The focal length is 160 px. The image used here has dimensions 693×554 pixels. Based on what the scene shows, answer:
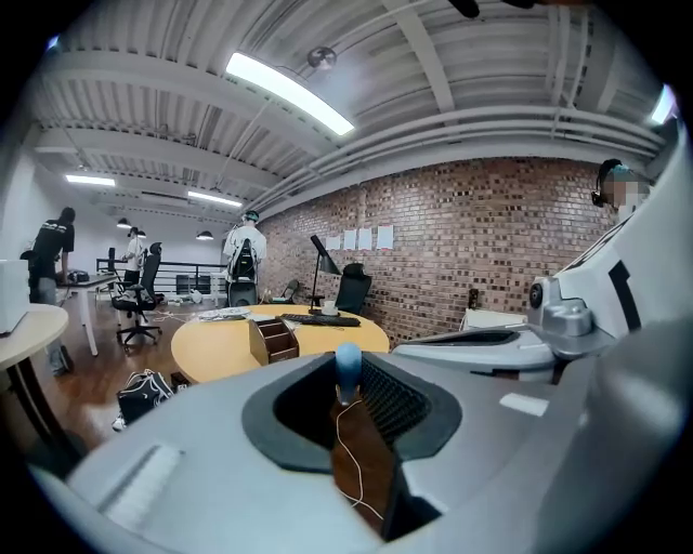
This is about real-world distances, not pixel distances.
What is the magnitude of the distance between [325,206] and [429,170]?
5.887 feet

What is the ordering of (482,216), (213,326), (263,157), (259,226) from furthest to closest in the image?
(259,226) → (263,157) → (482,216) → (213,326)

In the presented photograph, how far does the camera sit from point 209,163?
6.684 feet

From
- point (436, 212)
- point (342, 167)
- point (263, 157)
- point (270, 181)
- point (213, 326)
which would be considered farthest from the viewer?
point (270, 181)

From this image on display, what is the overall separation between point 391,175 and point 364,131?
78.5 cm

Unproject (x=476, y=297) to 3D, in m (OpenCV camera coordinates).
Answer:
(1.278, 0.217, 1.352)

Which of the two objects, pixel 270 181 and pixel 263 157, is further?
pixel 270 181

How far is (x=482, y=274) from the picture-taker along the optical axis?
137.7cm

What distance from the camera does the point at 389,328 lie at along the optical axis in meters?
1.994

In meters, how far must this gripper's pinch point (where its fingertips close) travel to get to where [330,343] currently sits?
0.592

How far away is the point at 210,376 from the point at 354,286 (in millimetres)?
1644

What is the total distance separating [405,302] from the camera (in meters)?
1.881

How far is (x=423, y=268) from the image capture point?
175.8 cm

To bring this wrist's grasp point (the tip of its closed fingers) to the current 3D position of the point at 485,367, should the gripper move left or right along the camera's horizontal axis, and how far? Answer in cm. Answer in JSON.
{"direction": "right", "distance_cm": 6.2}

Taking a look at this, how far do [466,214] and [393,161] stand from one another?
126.5cm

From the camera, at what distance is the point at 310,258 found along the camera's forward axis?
3.002 m

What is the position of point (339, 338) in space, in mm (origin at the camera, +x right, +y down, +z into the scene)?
(-33, 288, 714)

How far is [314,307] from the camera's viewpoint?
1234 millimetres

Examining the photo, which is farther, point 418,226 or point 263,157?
point 263,157

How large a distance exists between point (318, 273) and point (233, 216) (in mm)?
4013

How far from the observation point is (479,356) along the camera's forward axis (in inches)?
2.68

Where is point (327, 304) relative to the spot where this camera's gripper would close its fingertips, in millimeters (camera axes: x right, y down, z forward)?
(-136, 145, 965)

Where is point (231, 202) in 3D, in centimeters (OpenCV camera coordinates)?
(-258.0, -161.7, 303.8)

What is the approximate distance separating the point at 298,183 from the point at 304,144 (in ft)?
3.116

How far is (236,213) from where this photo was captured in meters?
4.474

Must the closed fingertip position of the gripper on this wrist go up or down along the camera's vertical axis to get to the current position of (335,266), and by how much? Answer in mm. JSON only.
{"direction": "up", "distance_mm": 109}
